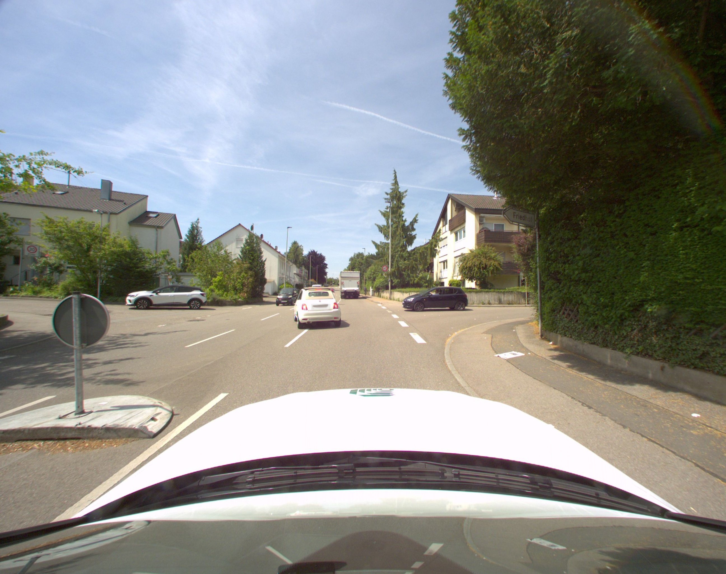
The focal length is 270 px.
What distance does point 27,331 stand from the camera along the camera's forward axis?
9.01 m

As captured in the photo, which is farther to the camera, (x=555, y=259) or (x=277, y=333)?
(x=277, y=333)

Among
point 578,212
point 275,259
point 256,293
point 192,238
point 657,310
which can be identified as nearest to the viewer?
point 657,310

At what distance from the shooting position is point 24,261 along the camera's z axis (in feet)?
73.9

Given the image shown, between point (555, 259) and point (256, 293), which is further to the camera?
point (256, 293)

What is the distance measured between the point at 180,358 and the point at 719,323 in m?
8.57

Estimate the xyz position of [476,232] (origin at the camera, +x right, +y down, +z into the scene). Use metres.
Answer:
(10.14, -4.89, 25.39)

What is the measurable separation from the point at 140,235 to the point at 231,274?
10.7m

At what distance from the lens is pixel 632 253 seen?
12.8 ft

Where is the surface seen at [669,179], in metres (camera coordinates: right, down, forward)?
(3.77, -1.30, 3.40)

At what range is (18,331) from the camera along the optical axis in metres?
8.85

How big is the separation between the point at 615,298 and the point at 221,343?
876 centimetres

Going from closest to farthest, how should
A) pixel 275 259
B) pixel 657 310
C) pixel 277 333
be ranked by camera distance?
pixel 657 310, pixel 277 333, pixel 275 259

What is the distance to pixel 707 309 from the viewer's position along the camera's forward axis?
3005 millimetres

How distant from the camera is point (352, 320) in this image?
40.6ft

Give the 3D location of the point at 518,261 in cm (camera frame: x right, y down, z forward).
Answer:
(484, -77, 874)

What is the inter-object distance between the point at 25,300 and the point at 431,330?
2648cm

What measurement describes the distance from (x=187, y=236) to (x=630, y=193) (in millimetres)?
43466

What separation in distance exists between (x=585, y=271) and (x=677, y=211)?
1720mm

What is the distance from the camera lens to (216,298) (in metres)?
21.2

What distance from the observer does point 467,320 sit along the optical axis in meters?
12.1

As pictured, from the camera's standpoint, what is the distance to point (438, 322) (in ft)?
36.8

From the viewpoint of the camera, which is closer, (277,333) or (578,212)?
(578,212)
